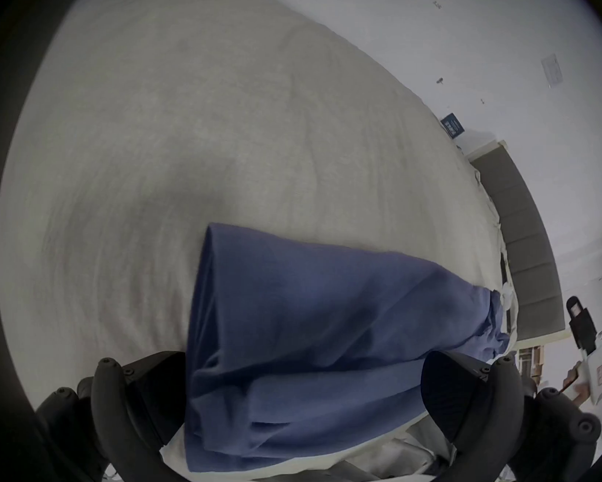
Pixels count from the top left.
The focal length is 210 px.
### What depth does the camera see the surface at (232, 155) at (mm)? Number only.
123

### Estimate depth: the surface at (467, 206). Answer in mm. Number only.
471

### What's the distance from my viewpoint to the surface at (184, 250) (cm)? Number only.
9.2

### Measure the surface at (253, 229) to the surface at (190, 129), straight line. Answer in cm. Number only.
8.1

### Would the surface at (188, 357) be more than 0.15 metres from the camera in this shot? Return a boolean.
false

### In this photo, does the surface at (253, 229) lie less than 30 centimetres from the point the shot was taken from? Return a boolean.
true

